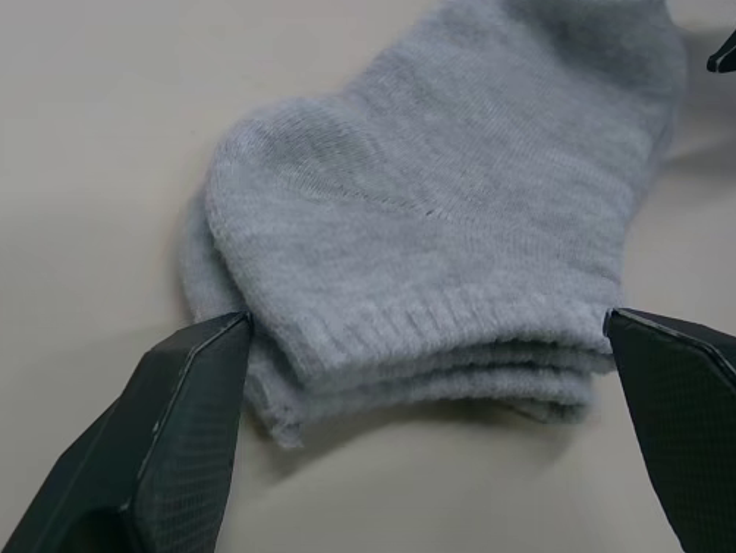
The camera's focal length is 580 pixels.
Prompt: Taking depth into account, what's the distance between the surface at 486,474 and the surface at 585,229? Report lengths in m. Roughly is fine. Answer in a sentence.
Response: The actual distance between the surface at 486,474 and the surface at 585,229 is close to 0.07 metres.

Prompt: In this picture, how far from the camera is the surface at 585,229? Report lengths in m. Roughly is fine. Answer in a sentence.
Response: Looking through the camera, the surface at 585,229 is about 0.14 metres away.

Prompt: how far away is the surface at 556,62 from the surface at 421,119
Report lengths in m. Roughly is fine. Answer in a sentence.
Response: The straight-line distance between the surface at 421,119 and the surface at 556,62 is 0.06 metres.

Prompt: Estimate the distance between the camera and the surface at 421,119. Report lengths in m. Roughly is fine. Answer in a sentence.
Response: In this image, the depth of the surface at 421,119 is roughly 0.15 metres.

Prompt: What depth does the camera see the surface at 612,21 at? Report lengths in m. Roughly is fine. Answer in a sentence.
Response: The depth of the surface at 612,21 is 0.18 metres.

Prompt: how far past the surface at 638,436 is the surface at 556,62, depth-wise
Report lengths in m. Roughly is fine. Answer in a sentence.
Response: In this image, the surface at 556,62 is behind the surface at 638,436 by roughly 0.09 metres.

